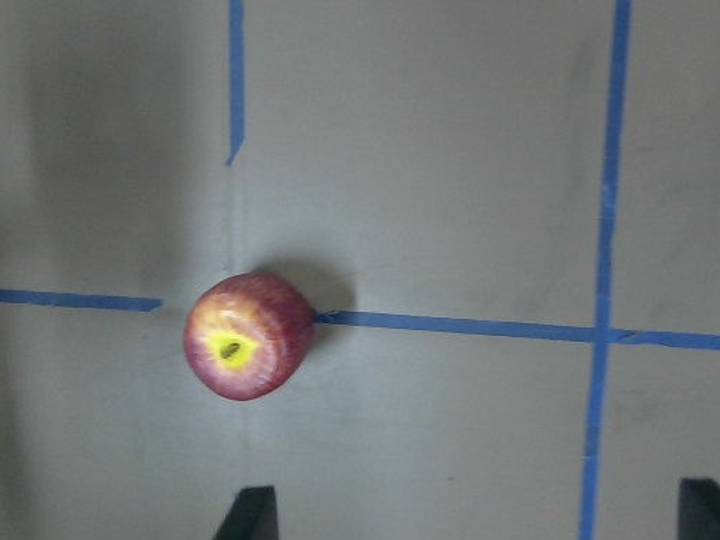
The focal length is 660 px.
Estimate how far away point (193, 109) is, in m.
0.435
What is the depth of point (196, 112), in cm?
43.5
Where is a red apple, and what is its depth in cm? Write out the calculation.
Pixel: (247, 335)
Opposite edges: (201, 380), (294, 288)
Size in the image = sqrt((294 - 201)^2 + (380 - 288)^2) = 131 px
Actual size ≈ 7.8 cm
Depth = focal length * actual size / size in the image = 660 * 7.8 / 131 = 39.3 cm
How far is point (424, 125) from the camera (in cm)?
41.7
